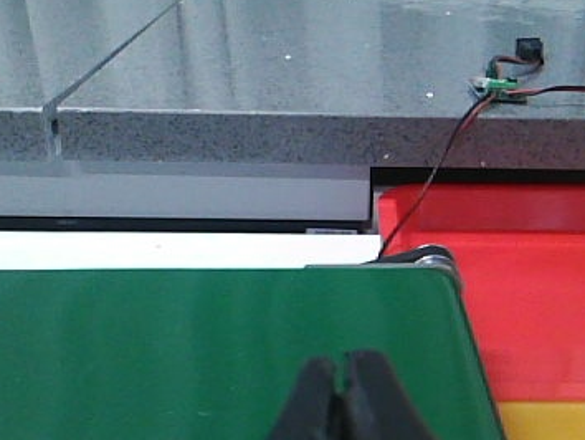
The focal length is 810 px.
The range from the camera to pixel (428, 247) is 43 centimeters.
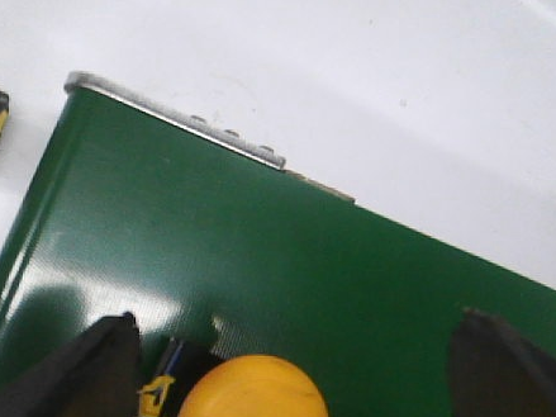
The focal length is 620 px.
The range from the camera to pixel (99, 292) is 21 centimeters.
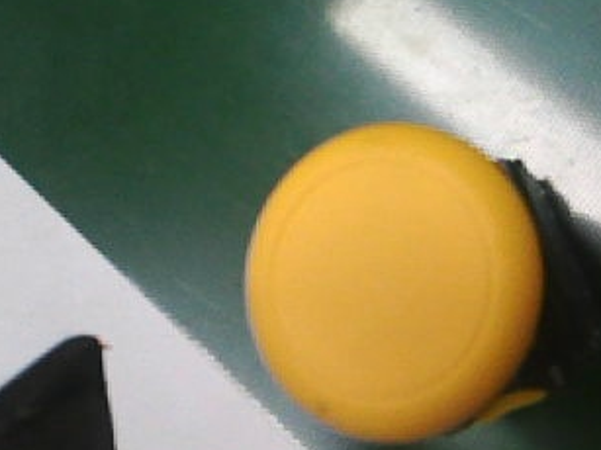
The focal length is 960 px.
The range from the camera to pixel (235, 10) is 21 centimeters.
